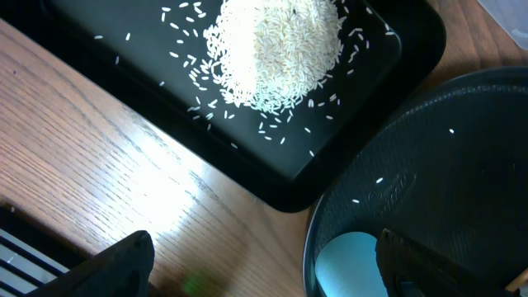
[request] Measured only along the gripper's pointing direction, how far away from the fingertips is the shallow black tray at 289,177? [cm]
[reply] 14.4 cm
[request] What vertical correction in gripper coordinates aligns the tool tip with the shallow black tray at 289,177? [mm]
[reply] Down 63 mm
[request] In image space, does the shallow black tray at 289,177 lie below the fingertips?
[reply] No
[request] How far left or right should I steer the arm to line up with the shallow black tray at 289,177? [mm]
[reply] Right 22 mm
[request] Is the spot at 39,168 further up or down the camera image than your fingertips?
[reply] Up
